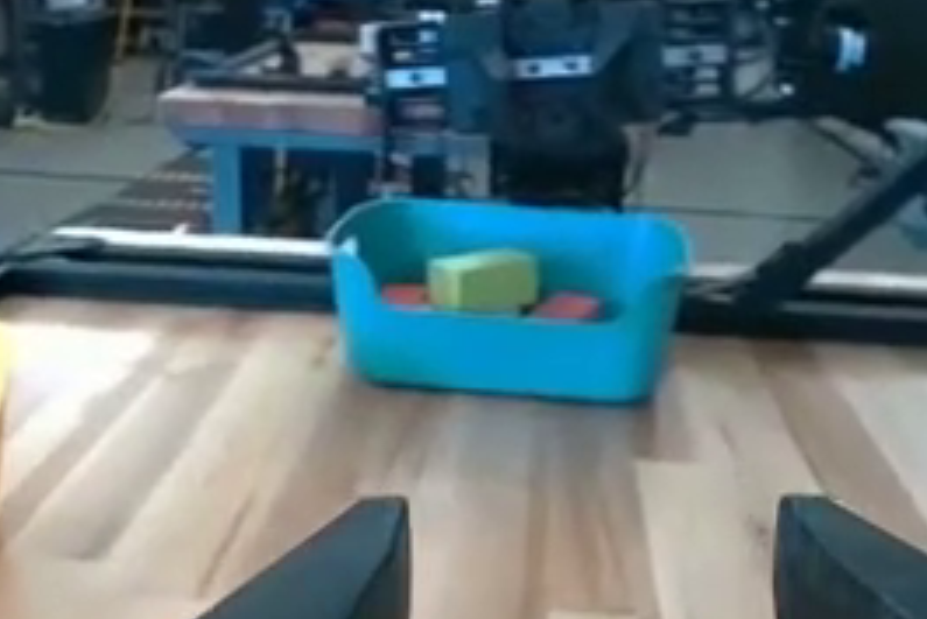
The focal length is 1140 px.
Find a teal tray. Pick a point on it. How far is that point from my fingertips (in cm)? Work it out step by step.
Where the fingertips would meet: at (605, 554), depth ≈ 11.0 cm
Teal tray: at (613, 257), depth ≈ 71.7 cm
Forward = object depth - fingertip depth = 71.7 - 11.0 = 60.7 cm
Right of the fingertips ≈ 6.1 cm
Down from the fingertips ≈ -8.1 cm
Straight-line distance = √(forward² + right² + down²) = √(60.7² + 6.1² + (-8.1)²) = 61.5 cm
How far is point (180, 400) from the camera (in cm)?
61.9
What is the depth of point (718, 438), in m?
0.60
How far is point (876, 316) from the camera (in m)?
0.76
